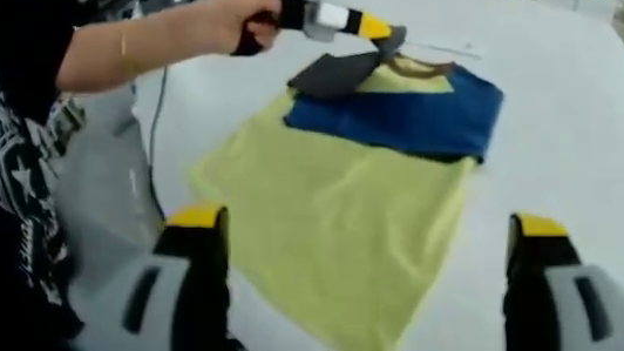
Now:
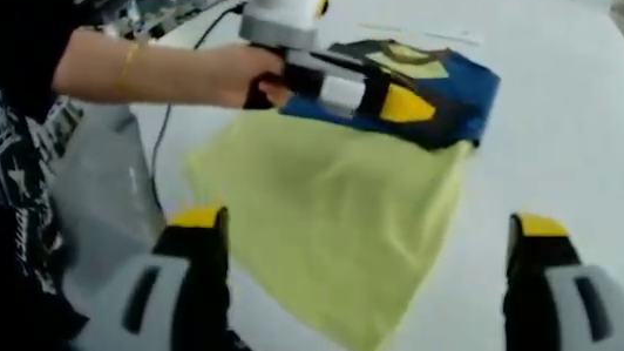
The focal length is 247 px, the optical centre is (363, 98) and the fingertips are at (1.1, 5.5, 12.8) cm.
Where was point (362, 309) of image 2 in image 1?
[364, 318]
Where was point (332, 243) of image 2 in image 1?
[336, 254]
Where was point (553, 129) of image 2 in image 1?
[555, 144]
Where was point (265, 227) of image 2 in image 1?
[268, 236]
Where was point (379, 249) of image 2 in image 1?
[382, 259]
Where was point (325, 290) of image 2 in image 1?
[328, 299]
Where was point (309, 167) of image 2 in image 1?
[313, 178]
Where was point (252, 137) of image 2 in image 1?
[257, 148]
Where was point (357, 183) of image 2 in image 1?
[361, 195]
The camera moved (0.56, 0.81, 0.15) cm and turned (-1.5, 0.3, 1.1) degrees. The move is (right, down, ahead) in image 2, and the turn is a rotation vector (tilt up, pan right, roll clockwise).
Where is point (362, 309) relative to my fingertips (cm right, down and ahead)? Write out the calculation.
Match in image 1: (364, 318)
Lens distortion: too large to triangulate
Depth ≈ 14.6 cm
Right of the camera ≈ -0.1 cm
Down from the camera ≈ 17.0 cm
Offset = (right, down, depth) - fingertips = (-0.1, 17.0, 14.6) - (1.1, 5.5, 12.8) = (-1.2, 11.5, 1.8) cm
Would the fingertips close on that exact spot? no
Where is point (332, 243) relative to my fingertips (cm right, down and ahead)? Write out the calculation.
Match in image 1: (336, 254)
Lens distortion: too large to triangulate
Depth ≈ 20.0 cm
Right of the camera ≈ -2.9 cm
Down from the camera ≈ 13.5 cm
Offset = (right, down, depth) - fingertips = (-2.9, 13.5, 20.0) - (1.1, 5.5, 12.8) = (-4.0, 8.0, 7.2) cm
Would the fingertips close on that exact spot? no
